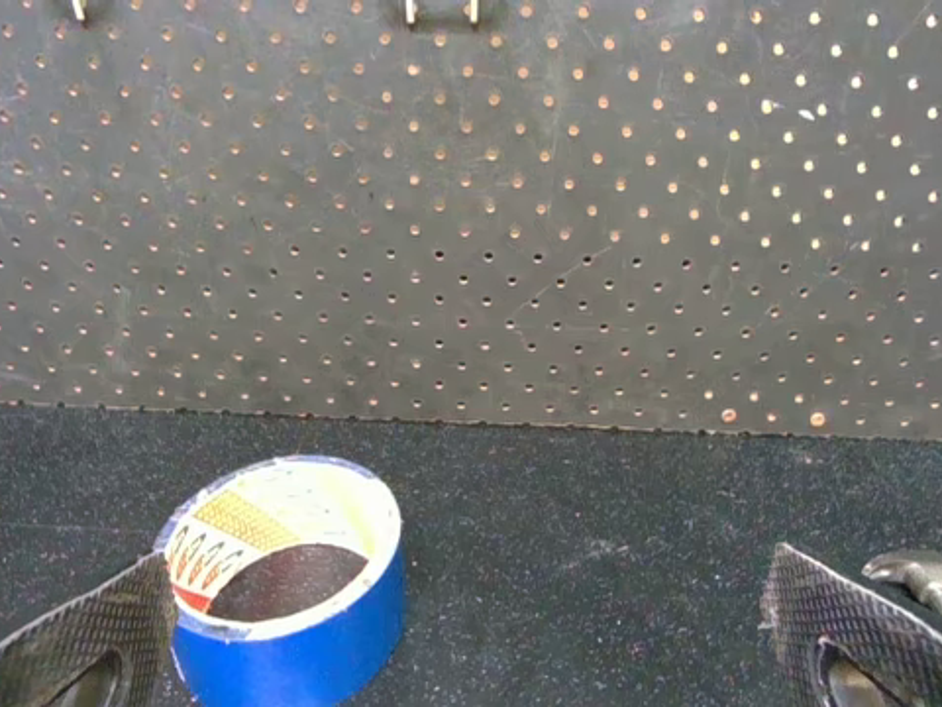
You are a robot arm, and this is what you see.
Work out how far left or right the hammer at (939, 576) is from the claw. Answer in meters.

right: 0.194 m

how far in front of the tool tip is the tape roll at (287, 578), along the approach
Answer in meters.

0.127 m

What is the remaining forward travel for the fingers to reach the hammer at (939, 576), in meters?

0.122 m

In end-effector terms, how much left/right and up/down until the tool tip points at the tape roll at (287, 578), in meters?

left: 0.082 m, down: 0.144 m

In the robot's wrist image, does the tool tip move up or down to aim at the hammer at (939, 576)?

down

